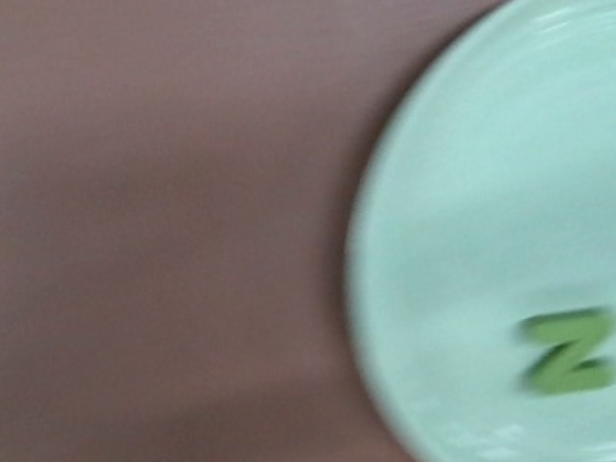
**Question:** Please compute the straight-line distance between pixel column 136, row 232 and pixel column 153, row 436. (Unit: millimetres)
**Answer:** 80 millimetres

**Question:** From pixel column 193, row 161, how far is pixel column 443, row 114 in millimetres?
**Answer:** 85 millimetres

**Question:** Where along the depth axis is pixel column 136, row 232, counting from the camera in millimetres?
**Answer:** 256 millimetres

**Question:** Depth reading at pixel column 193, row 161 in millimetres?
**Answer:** 251 millimetres

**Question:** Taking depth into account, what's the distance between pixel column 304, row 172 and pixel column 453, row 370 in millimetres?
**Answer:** 90 millimetres

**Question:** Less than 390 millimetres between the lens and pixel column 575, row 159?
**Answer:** yes

